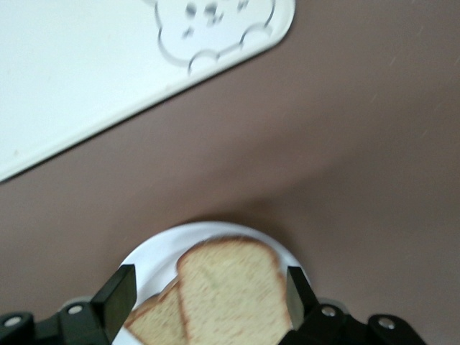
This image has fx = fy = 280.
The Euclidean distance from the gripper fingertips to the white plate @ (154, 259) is 5.8 inches.
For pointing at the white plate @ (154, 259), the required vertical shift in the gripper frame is down.
